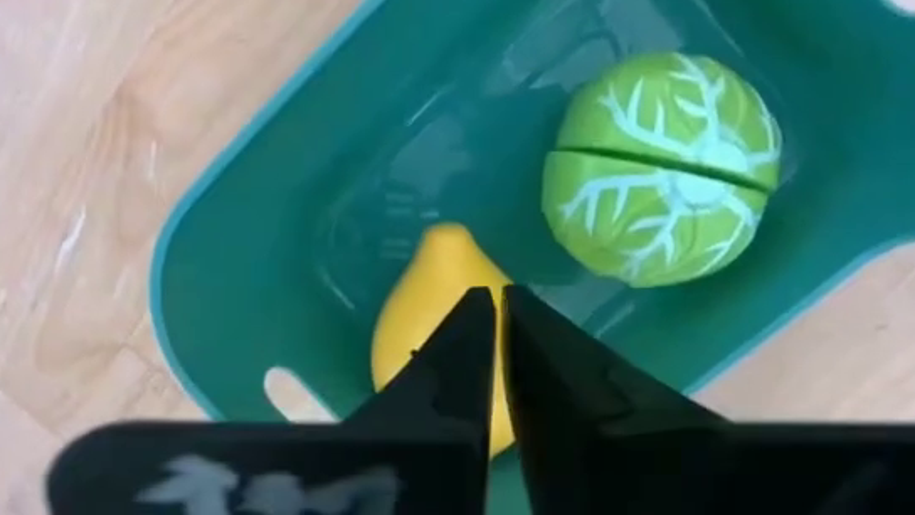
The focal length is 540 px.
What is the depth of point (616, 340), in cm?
14.9
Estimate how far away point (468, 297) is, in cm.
9.7
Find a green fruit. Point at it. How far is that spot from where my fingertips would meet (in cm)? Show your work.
Where the fingertips would meet: at (495, 307), depth ≈ 10.9 cm
Green fruit: at (661, 169), depth ≈ 10.6 cm
Ahead = object depth − fingertip depth = 10.6 − 10.9 = -0.3 cm
Right of the fingertips ≈ 3.2 cm
Down from the fingertips ≈ -2.7 cm
Straight-line distance = √(ahead² + right² + down²) = √((-0.3)² + 3.2² + (-2.7)²) = 4.2 cm
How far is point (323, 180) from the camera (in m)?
0.147
